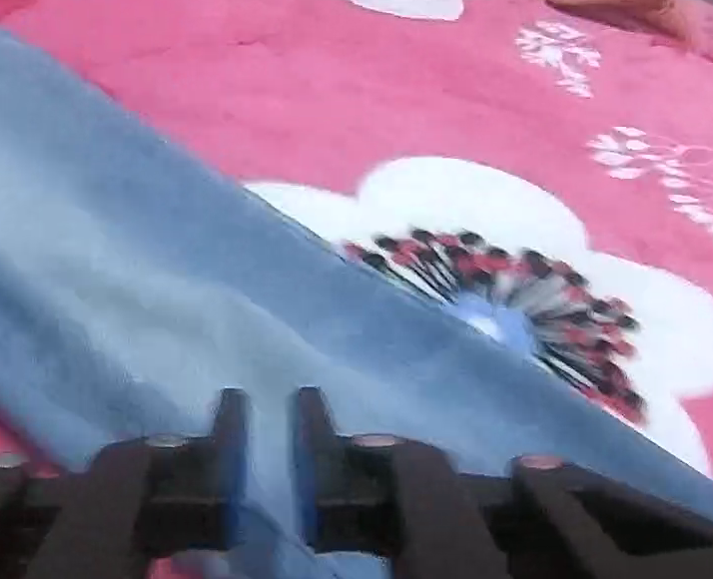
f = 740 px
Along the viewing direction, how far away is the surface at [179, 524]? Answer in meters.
0.087 m.
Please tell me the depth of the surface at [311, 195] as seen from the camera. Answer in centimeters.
It's roughly 34.3 cm from the lens.
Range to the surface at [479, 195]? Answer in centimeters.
It's about 37.5 cm away.
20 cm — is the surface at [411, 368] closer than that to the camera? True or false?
False.
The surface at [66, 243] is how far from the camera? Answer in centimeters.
Depth: 27.1 cm.
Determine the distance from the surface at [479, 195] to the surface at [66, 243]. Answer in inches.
Around 8.0 in.
